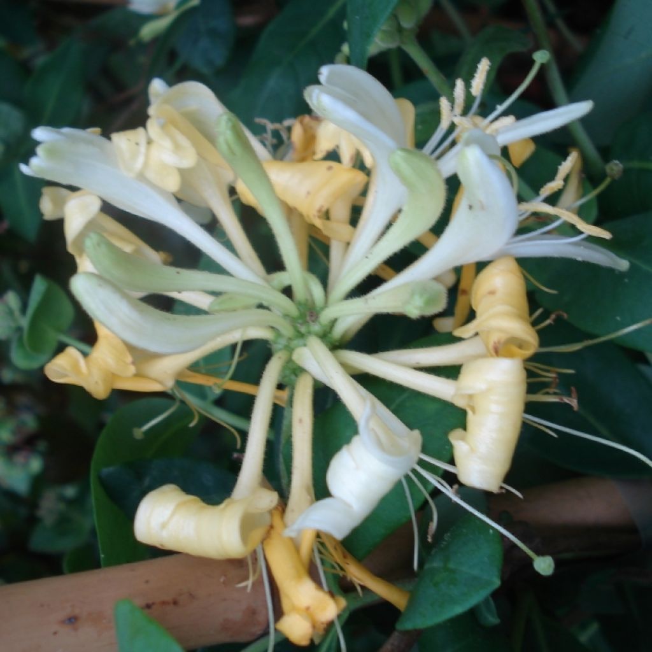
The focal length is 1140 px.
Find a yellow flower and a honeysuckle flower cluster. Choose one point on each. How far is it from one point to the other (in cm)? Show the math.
Yellow flower: at (298, 588), depth ≈ 15.0 cm
Honeysuckle flower cluster: at (305, 302), depth ≈ 16.8 cm
Gap in the image plane ≈ 3.8 cm
Depth gap = 16.8 − 15.0 = 1.8 cm
Distance = √(gap in the image plane² + depth gap²) = √(3.8² + 1.8²) = 4.2 cm
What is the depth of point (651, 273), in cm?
18.1
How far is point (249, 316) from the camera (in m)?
0.16
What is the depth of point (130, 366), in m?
0.16
